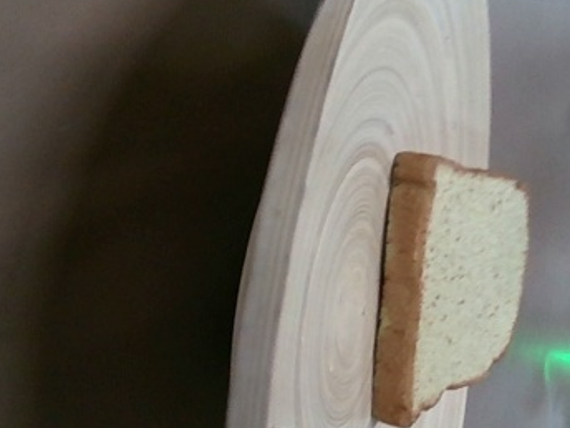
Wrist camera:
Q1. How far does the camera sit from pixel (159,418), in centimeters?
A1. 19.3 centimeters.

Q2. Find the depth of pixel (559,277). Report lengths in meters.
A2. 0.819 meters.

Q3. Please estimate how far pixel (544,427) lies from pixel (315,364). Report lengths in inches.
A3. 30.8 inches.

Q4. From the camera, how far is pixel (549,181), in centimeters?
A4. 69.2 centimeters.

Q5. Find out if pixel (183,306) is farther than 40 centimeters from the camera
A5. Nope.

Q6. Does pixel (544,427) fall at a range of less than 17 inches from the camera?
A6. Nope.

